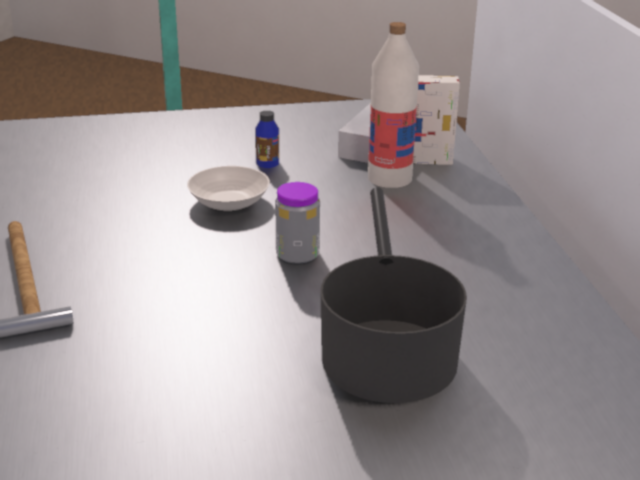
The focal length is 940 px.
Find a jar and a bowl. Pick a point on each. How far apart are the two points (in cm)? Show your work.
Jar: at (297, 222), depth ~ 152.7 cm
Bowl: at (228, 186), depth ~ 180.8 cm
Offset across the image ~ 15.8 cm
Depth offset = 180.8 - 152.7 = 28.1 cm
Straight-line distance = sqrt(offset across the image**2 + depth offset**2) = sqrt(15.8**2 + 28.1**2) = 32.2 cm
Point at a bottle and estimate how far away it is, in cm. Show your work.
Location: (267, 141)
Edges: (267, 110), (267, 167)
Apparent size = 167 - 110 = 57 px
True size ~ 11.6 cm
Depth = focal length * true size / apparent size = 940 * 11.6 / 57 = 191.3 cm
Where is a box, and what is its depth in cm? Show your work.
Location: (436, 119)
Edges: (433, 163), (439, 76)
Apparent size = sqrt((439 - 433)**2 + (163 - 76)**2) = 87 px
True size ~ 18.0 cm
Depth = focal length * true size / apparent size = 940 * 18.0 / 87 = 194.5 cm
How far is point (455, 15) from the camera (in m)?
4.150
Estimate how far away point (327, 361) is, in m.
1.292
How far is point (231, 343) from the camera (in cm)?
137.0
